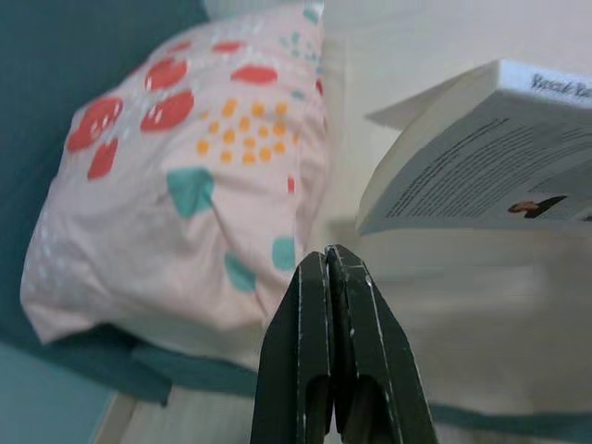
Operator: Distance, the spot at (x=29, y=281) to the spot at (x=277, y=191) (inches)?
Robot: 13.0 inches
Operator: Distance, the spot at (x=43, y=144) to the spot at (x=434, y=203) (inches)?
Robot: 20.7 inches
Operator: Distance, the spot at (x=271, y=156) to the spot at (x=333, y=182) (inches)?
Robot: 3.4 inches
